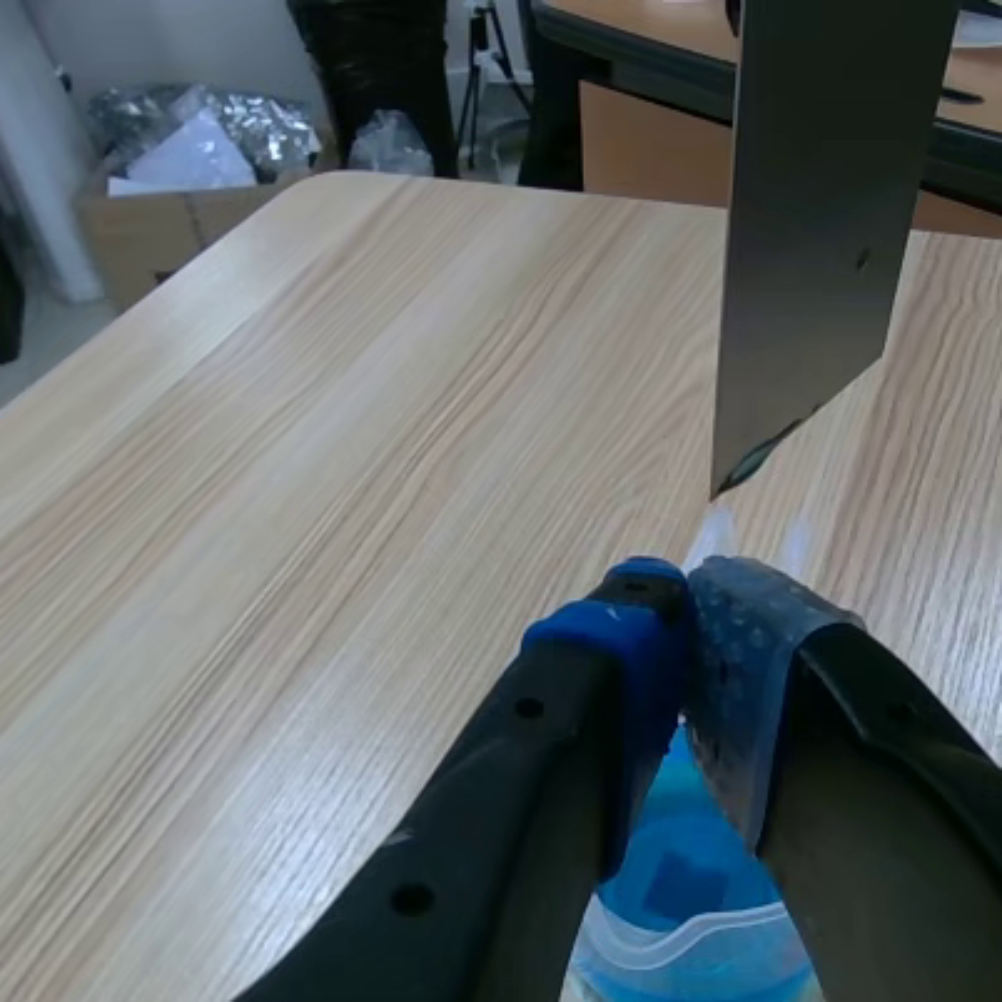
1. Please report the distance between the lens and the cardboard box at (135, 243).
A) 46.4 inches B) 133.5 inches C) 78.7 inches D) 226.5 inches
C) 78.7 inches
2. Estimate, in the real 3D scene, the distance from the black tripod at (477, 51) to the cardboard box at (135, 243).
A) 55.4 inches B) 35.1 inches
B) 35.1 inches
